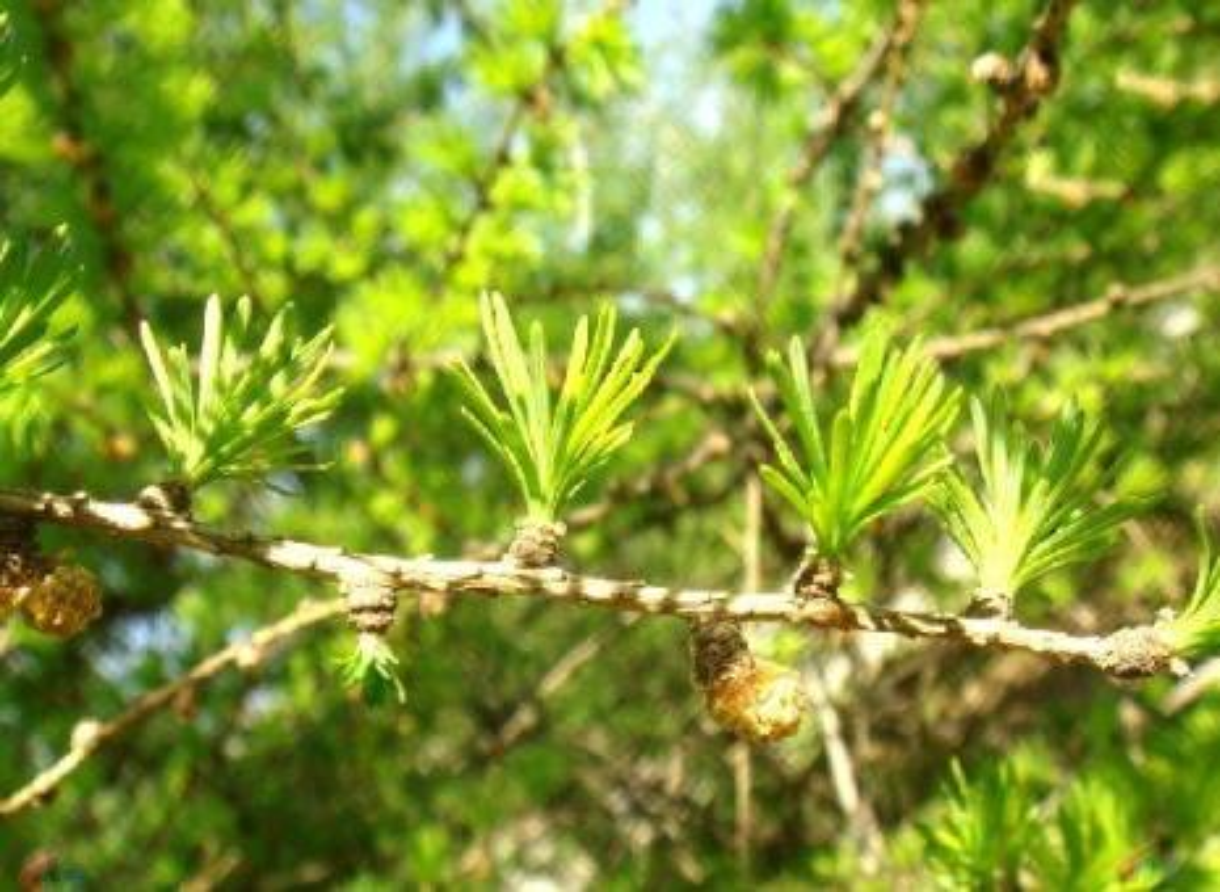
1. What distance is the green pine needle at (554, 418) from the camera at? (Unit: mm)
188
2. What distance is the brown dried cone at (743, 683) from the camera at? (Unit: mm)
190
3. What distance is the spot at (274, 439) from the camera at? (Unit: mm)
196
